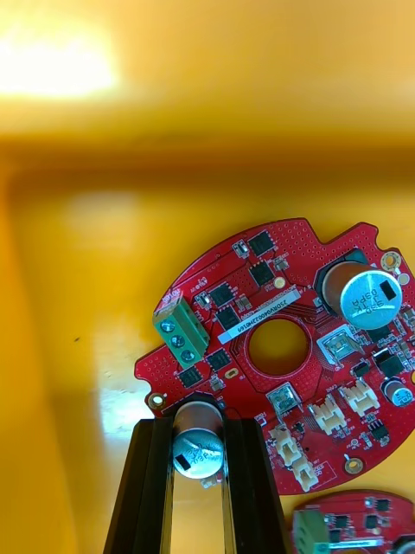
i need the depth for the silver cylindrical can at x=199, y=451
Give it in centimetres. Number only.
9.6
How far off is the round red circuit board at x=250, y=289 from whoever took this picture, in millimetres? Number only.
110
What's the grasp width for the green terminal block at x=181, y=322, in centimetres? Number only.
1.3
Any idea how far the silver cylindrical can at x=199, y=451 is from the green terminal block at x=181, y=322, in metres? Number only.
0.037
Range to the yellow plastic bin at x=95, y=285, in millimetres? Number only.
109
